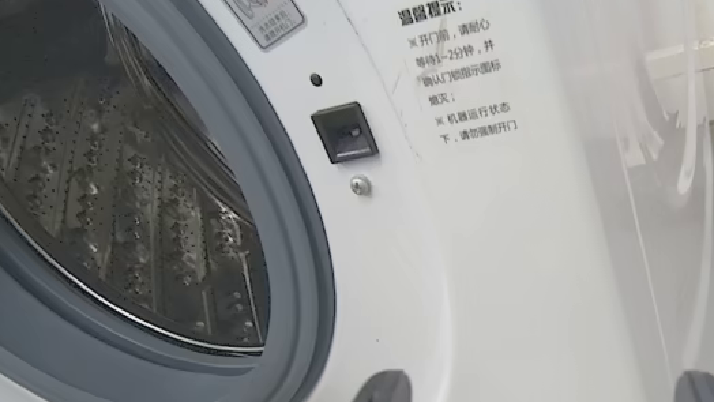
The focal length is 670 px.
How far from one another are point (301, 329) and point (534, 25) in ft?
0.631

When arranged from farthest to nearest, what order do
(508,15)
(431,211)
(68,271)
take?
1. (68,271)
2. (431,211)
3. (508,15)

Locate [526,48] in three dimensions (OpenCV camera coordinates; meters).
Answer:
(0.051, -0.046, 0.201)

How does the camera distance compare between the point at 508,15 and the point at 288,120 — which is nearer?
the point at 508,15

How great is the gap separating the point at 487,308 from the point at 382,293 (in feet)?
0.198

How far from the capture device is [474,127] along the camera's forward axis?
220 mm

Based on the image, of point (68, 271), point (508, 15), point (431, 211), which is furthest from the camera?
point (68, 271)

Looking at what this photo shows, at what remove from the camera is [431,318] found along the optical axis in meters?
0.286

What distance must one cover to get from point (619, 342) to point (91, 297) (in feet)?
1.342

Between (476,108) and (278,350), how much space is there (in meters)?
0.182

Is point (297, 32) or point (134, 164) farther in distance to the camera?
point (134, 164)

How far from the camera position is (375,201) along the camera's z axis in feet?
0.906

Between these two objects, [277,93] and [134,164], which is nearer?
[277,93]

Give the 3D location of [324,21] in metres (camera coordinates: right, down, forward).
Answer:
(-0.009, -0.061, 0.248)

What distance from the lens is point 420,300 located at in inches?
11.33

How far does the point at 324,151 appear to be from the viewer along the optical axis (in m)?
0.278

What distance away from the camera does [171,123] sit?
66.3cm

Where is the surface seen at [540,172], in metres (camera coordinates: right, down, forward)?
(0.060, -0.010, 0.216)

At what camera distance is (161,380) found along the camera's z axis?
18.38 inches

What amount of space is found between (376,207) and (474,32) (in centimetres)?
9.3

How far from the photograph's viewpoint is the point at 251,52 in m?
0.271

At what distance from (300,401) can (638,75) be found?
241 mm

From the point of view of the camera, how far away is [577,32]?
21.6 centimetres
